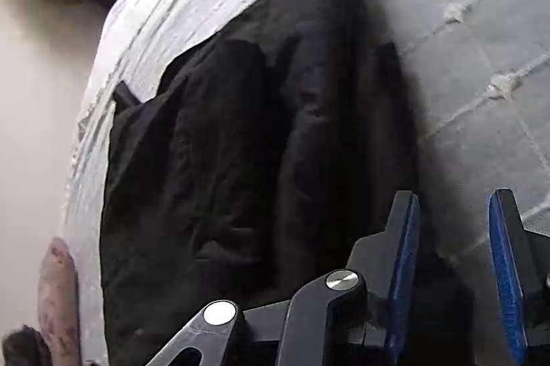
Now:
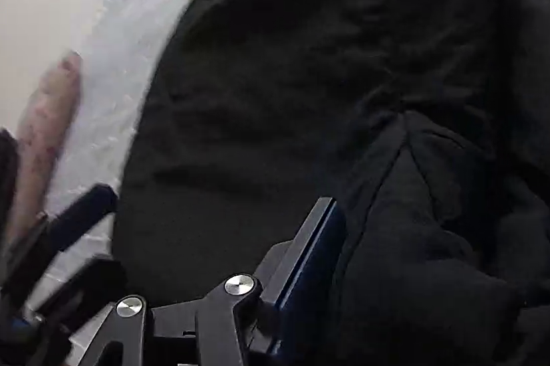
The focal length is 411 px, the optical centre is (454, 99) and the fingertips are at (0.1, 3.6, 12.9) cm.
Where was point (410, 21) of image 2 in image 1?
[204, 170]
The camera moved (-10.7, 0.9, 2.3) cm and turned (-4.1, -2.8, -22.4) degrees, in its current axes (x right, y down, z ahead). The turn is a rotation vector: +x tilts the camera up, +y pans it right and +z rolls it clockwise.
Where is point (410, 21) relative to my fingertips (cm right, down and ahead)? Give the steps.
Match in image 1: (204, 170)
Lens distortion: too large to triangulate
Depth ≈ 18.6 cm
Right of the camera = (x − centre x) × depth / focal length = (410 − 454) × 18.6 / 411 = -2.0 cm
Down from the camera = (y − centre y) × depth / focal length = (21 − 99) × 18.6 / 411 = -3.5 cm
From the fingertips = (right, down, depth) − fingertips = (-2.0, -3.5, 18.6) − (0.1, 3.6, 12.9) = (-2.1, -7.1, 5.7) cm
Between the fingers? no
